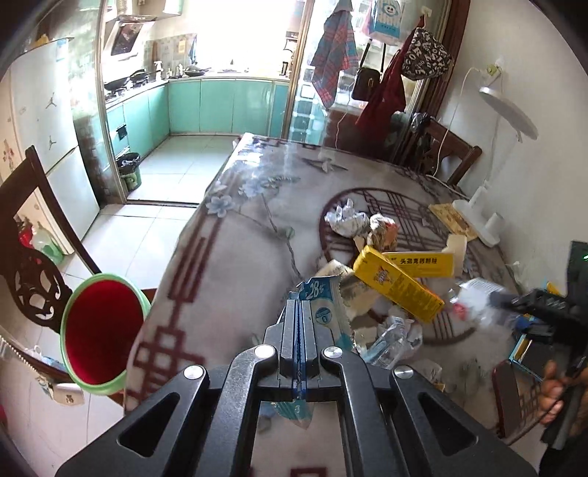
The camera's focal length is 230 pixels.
Question: Which of the spot at pixel x=250, y=119 and the spot at pixel x=358, y=175 is at the front, depth-wise? Reply in plain English.
Answer: The closer one is the spot at pixel x=358, y=175.

Question: Which has the larger depth value, the spot at pixel x=448, y=344 or the spot at pixel x=353, y=172? Reply in plain English.
Answer: the spot at pixel x=353, y=172

Question: I want to know how far the spot at pixel x=193, y=124 is from the camera. A rough figure will do. Reply in plain English.
Answer: Close to 91 inches.

Question: Does the spot at pixel x=165, y=299 lie beyond 8.4 inches of the camera? Write 1 for yes and 0 for no.
Answer: 1

Question: depth of the spot at pixel x=320, y=95
A rough figure will do. Reply in plain English.
Answer: Close to 37 inches.

